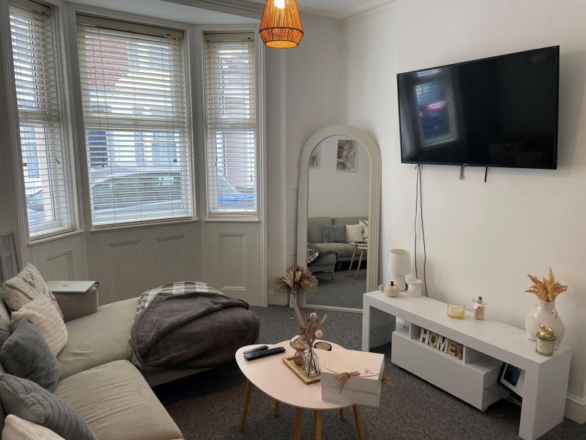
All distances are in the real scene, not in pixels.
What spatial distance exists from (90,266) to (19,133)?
123 cm

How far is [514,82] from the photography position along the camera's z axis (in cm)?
248

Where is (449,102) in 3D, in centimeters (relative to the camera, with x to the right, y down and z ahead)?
(102, -76, 285)

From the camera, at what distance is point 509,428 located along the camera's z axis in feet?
7.94

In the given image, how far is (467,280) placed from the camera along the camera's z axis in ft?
9.86

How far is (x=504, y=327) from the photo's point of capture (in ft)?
8.68

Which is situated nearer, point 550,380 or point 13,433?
point 13,433

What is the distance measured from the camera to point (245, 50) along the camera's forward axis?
4039mm

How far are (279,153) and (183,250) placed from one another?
1311mm

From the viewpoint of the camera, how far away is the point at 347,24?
415cm

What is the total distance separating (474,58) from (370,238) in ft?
5.78

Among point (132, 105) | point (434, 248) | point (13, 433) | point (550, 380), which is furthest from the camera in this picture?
point (132, 105)

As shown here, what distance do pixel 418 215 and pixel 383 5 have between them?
1.87 m

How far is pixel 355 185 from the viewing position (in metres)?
4.01

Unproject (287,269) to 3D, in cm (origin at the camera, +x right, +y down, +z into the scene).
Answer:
(-5, 48, 425)

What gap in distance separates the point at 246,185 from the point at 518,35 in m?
2.53

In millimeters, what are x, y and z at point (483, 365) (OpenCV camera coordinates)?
(1137, 864, 2604)

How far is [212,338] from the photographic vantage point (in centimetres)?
268

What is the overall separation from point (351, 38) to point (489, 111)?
6.40 ft

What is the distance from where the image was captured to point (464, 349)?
2.61m

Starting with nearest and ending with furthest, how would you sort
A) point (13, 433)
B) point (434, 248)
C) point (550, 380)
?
point (13, 433) < point (550, 380) < point (434, 248)

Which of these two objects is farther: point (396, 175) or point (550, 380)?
point (396, 175)

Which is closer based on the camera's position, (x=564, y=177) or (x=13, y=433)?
(x=13, y=433)
